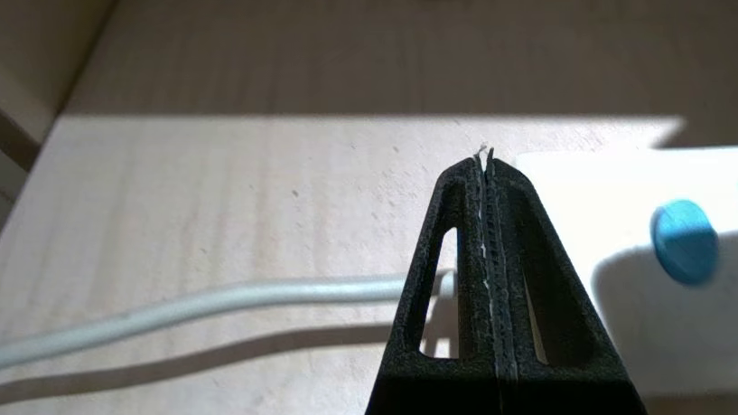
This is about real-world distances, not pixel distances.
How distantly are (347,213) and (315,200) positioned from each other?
0.013 m

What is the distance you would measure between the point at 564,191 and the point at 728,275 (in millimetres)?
56

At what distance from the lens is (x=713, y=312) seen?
0.162 meters

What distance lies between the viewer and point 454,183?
11.8 centimetres

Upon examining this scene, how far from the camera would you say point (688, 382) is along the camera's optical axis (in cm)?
15.6

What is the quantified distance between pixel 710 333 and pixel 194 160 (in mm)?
184

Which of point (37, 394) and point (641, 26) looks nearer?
point (37, 394)

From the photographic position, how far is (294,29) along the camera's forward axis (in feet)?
0.840

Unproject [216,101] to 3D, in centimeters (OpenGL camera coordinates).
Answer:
(-6.0, 4.2, -24.1)

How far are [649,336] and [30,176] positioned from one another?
224 mm

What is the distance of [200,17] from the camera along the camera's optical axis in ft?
0.877

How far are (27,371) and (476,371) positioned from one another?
16.9 cm

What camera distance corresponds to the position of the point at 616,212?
18.4 cm

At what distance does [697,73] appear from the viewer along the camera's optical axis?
217 millimetres

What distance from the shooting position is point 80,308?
20.2 centimetres

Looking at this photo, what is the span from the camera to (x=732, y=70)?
0.706 feet

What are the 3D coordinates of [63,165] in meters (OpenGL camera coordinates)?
(-0.114, 0.016, -0.234)

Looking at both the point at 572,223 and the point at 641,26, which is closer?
the point at 572,223

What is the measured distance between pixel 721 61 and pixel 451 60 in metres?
0.107

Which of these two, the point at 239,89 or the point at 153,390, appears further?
the point at 239,89

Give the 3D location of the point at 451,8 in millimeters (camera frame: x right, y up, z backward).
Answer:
(36, 86, -251)
